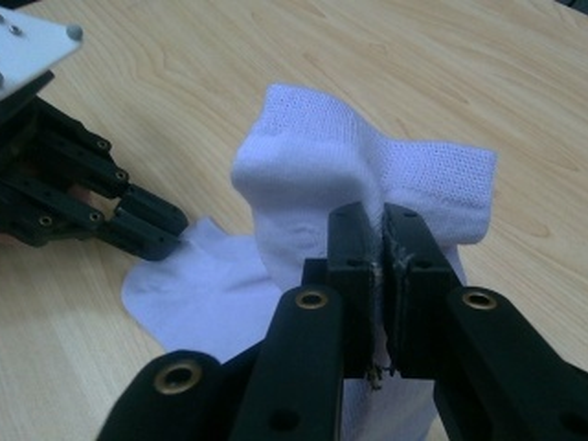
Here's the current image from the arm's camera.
Is pixel 487,98 further back in the scene than pixel 171,316? Yes or no? yes
Is pixel 546,337 further back in the scene than pixel 300,180? Yes or no? yes
Is pixel 576,309 further back in the scene than pixel 258,61? Yes or no? no
does pixel 70,384 exceed 500 mm in distance from the camera
Yes or no? no
How far from pixel 70,384 is pixel 171,316? Measure in millimetres. roughly 61 mm
